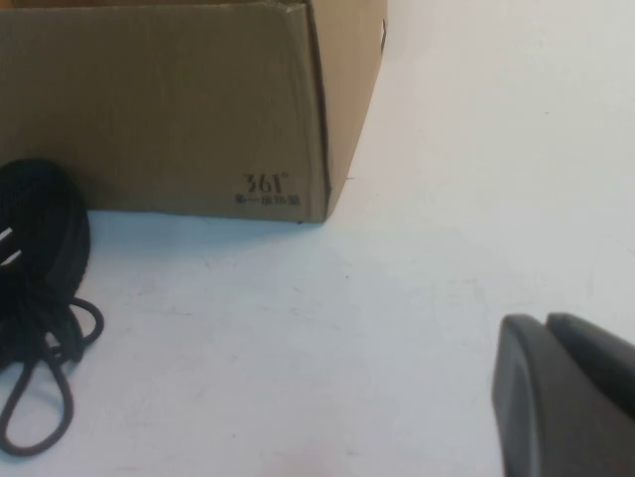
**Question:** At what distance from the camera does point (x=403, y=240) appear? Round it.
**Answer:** 0.32 m

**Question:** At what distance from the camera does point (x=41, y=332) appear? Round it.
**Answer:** 0.30 m

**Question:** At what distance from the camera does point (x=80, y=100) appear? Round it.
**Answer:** 0.31 m

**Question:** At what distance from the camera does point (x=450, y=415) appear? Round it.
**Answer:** 0.24 m

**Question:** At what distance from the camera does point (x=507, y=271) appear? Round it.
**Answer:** 0.30 m

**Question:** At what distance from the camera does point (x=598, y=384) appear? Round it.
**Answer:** 0.09 m

